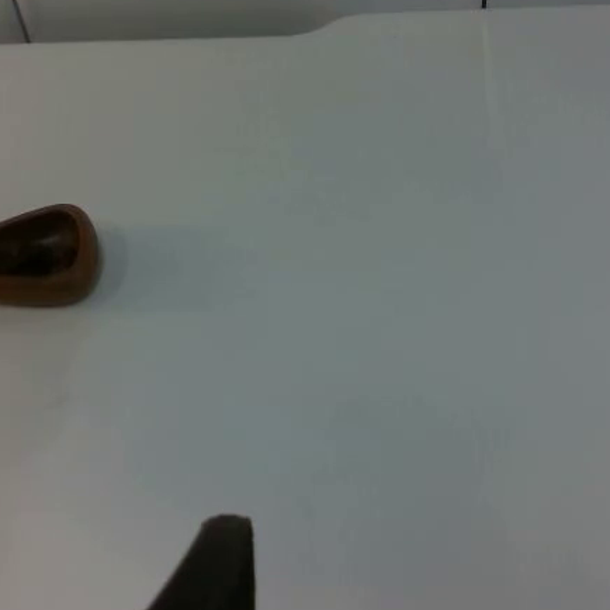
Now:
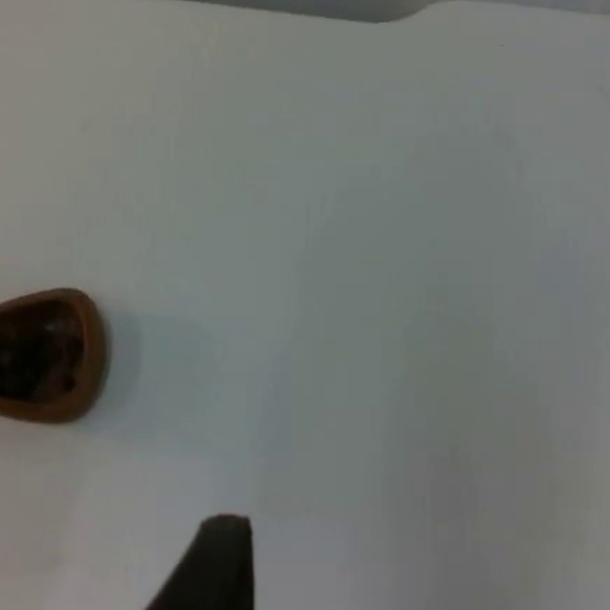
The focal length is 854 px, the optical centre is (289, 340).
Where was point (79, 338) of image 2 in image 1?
[75, 244]
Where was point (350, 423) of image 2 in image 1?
[313, 276]
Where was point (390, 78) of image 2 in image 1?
[311, 65]
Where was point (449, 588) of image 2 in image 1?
[414, 370]
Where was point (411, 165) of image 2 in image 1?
[337, 112]
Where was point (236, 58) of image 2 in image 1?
[187, 68]
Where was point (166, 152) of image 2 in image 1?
[136, 129]
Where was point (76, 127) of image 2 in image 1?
[60, 123]
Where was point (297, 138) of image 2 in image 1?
[242, 108]
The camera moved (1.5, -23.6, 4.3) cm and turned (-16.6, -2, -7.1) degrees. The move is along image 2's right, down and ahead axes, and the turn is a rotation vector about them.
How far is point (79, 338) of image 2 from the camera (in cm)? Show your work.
Same point in image 1: (75, 244)
Lens distortion: small
Corrected for the turn = (75, 244) rotated by (16.6, 2, 7.1) degrees = (121, -47)
Parallax in y = -47 - 338 = -385 px
Pixels from centre = -47 - 340 = -387 px
Depth = (focal length * move down - pixels from centre * move ahead) / parallax = (854 * (-23.6) - (-387) * 4.3) / (-385) = (-20154.4 - (-1664.1)) / (-385) = -18490.3 / (-385) = 48.0 cm
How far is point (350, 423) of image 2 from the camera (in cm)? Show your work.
Same point in image 1: (313, 276)
Lens distortion: small
Corrected for the turn = (313, 276) rotated by (16.6, 2, 7.1) degrees = (370, 20)
Parallax in y = 20 - 423 = -403 px
Pixels from centre = 20 - 340 = -320 px
Depth = (focal length * move down - pixels from centre * move ahead) / parallax = (854 * (-23.6) - (-320) * 4.3) / (-403) = (-20154.4 - (-1376)) / (-403) = -18778.4 / (-403) = 46.6 cm
